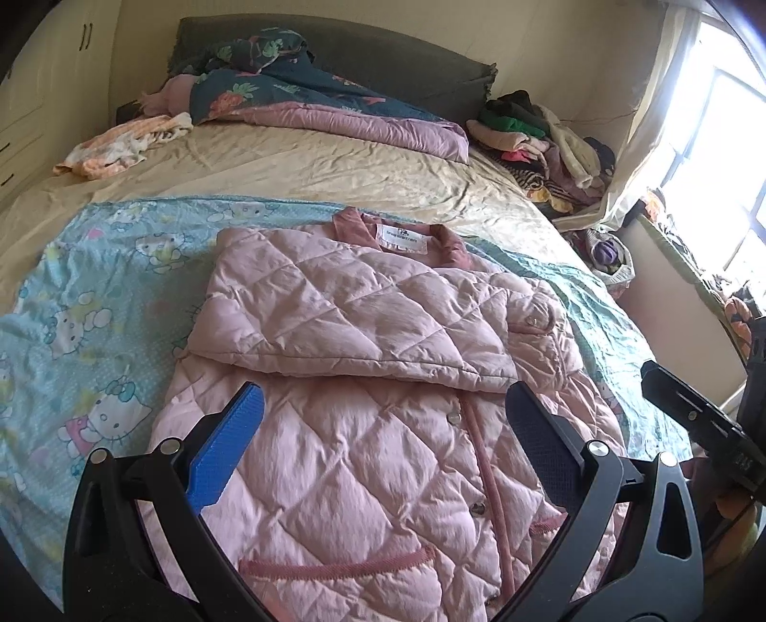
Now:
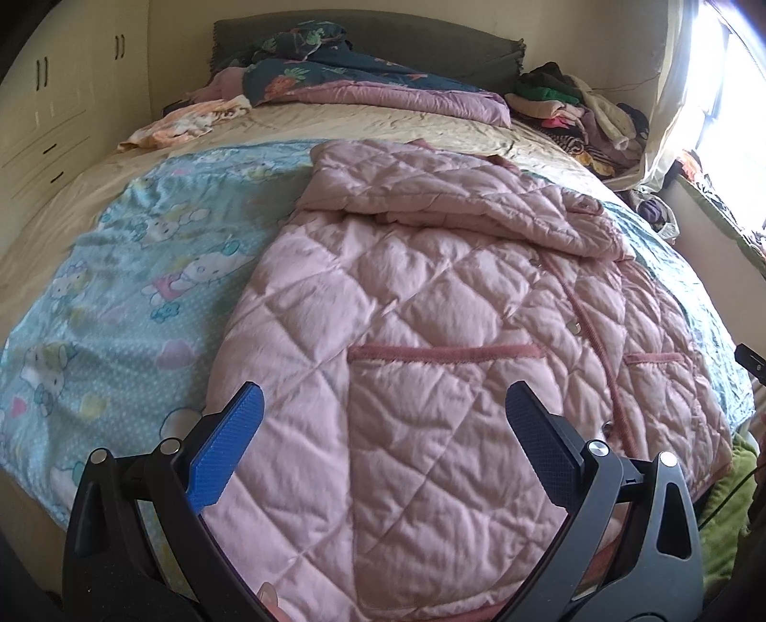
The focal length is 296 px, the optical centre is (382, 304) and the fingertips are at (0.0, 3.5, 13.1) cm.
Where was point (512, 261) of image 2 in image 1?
[424, 431]
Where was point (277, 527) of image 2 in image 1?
out of view
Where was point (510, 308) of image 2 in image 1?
[405, 507]
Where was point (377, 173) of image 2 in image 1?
[275, 307]
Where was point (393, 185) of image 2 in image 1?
[288, 339]
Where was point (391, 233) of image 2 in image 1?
[286, 397]
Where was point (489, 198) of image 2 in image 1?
[405, 358]
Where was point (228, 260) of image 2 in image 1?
[126, 409]
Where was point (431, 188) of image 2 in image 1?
[332, 351]
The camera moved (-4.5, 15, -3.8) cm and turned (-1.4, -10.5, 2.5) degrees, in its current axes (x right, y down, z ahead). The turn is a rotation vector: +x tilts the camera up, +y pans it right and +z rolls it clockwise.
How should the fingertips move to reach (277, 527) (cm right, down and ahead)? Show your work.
In image 1: out of view, so can't triangulate
Depth: about 10.5 cm
Right of the camera: about -5.1 cm
Down from the camera: about 10.7 cm
Offset = (right, down, depth) - fingertips = (-5.1, 10.7, 10.5) - (0.0, 3.5, 13.1) = (-5.1, 7.2, -2.6) cm
Would the fingertips close on that exact spot? no
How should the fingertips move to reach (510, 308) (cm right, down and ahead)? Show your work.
In image 1: (405, 507)
Lens distortion: too large to triangulate
Depth: about 22.3 cm
Right of the camera: about 10.3 cm
Down from the camera: about 0.3 cm
Offset = (right, down, depth) - fingertips = (10.3, 0.3, 22.3) - (0.0, 3.5, 13.1) = (10.3, -3.2, 9.2) cm
Would the fingertips close on that exact spot? no
